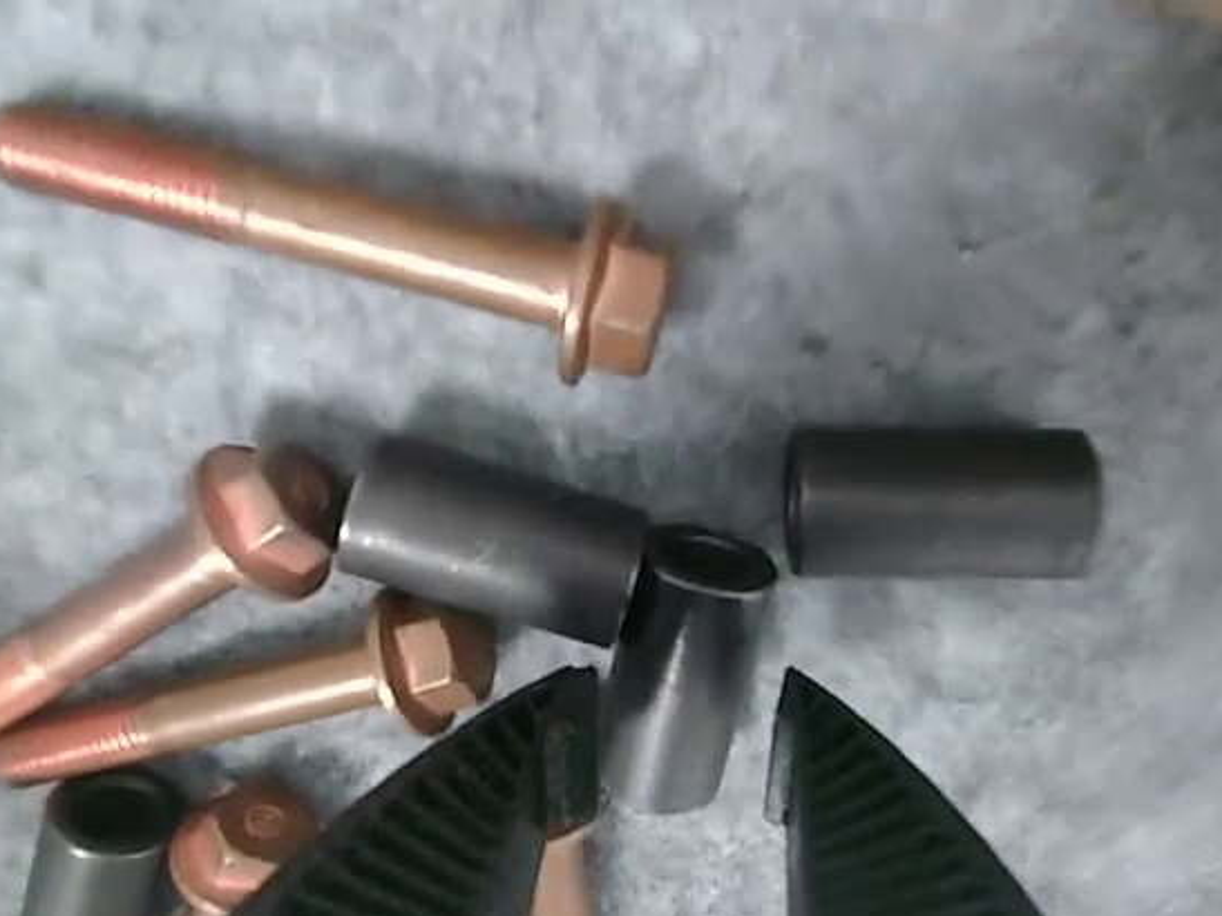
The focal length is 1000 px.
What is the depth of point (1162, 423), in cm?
12.7
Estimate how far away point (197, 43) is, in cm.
11.1
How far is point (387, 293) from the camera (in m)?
0.122
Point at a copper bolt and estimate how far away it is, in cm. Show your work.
Position in the image: (597, 289)
Opposite edges: (85, 112), (660, 317)
Size in pixels = √((660 - 85)² + (317 - 112)²) = 610 px
Physical size ≈ 6.9 cm
Distance from the camera = focal length · physical size / size in pixels = 1000 · 6.9 / 610 = 11.3 cm
